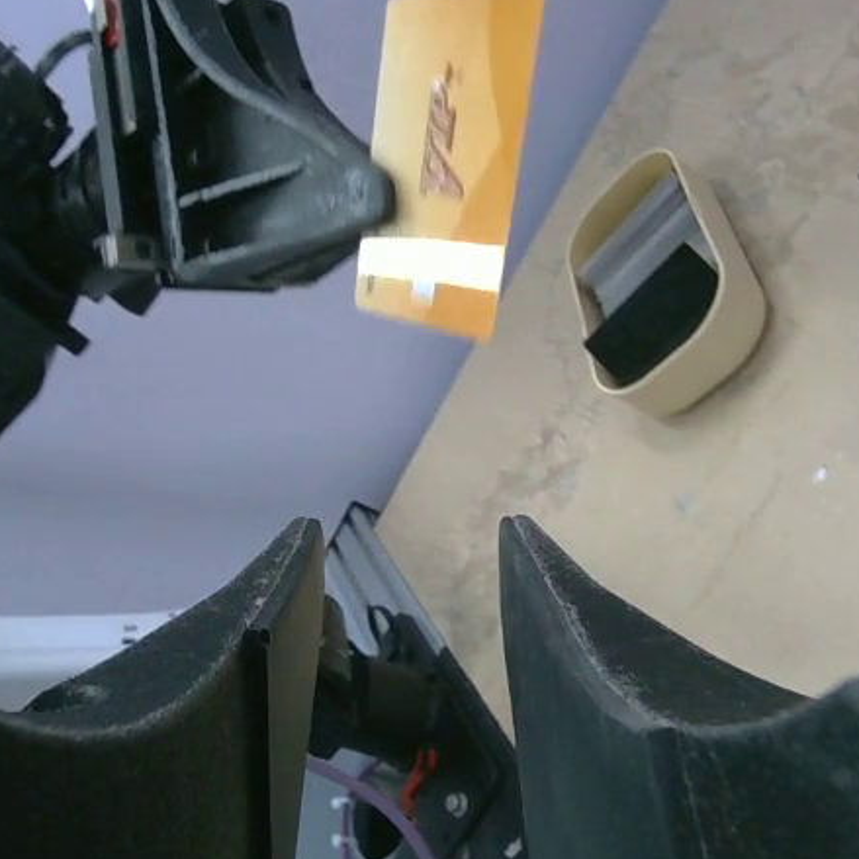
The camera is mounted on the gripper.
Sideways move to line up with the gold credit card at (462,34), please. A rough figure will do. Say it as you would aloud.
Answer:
Right by thirteen millimetres.
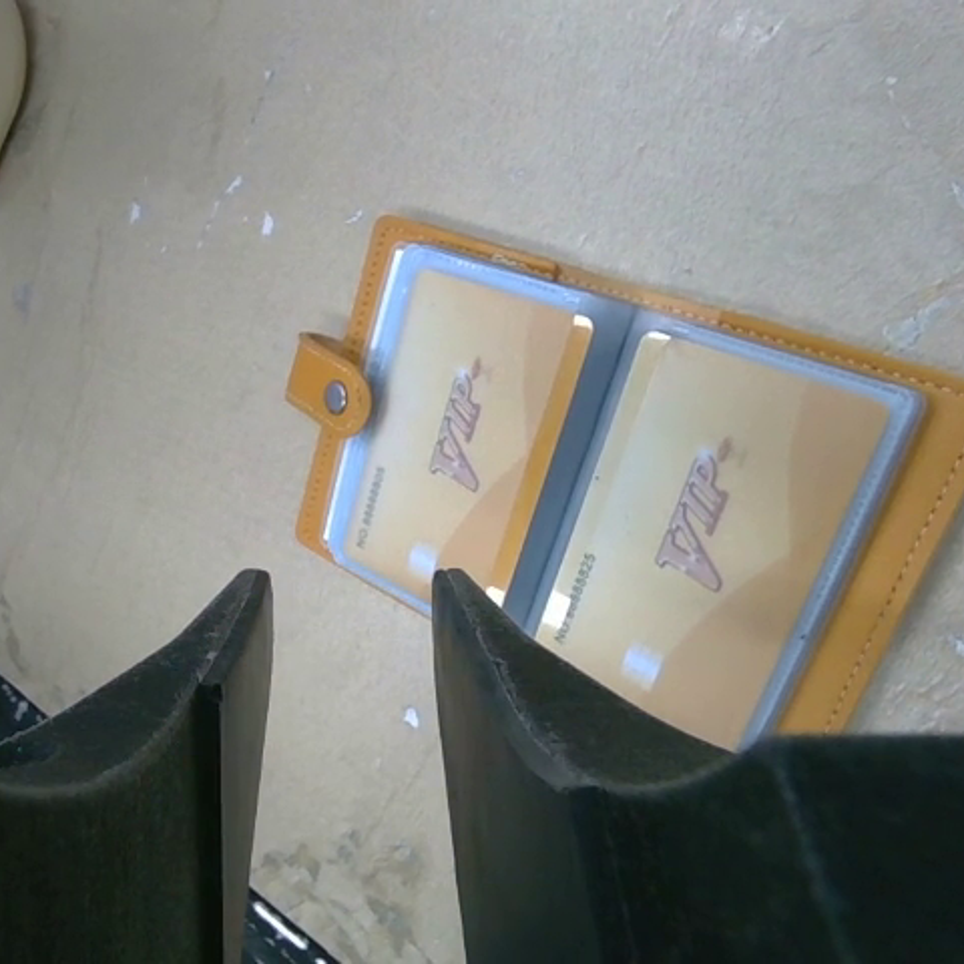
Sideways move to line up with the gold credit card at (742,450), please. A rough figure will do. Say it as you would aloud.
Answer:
Right by eighty-four millimetres.
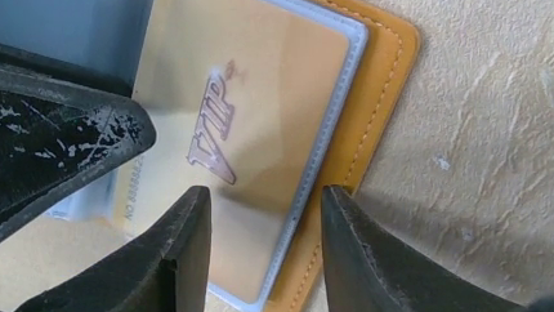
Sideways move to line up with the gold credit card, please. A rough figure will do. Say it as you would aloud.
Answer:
Left by six millimetres.
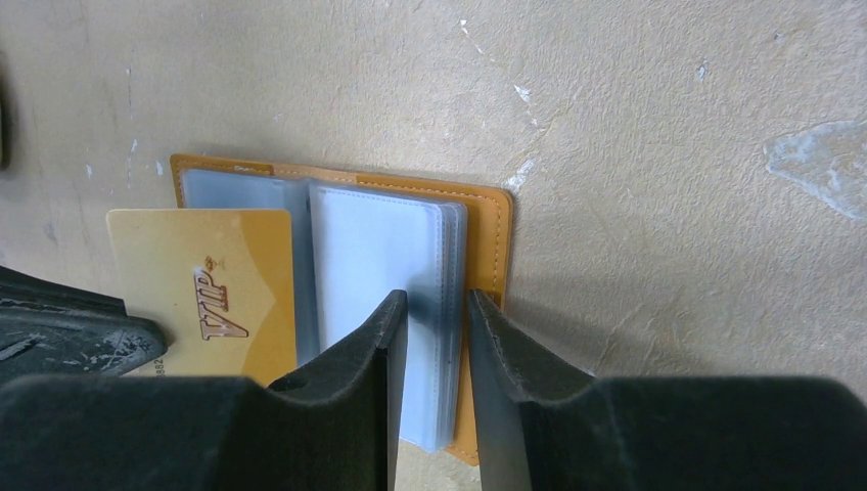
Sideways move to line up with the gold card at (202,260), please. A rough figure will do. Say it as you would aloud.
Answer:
Left by seventy-eight millimetres.
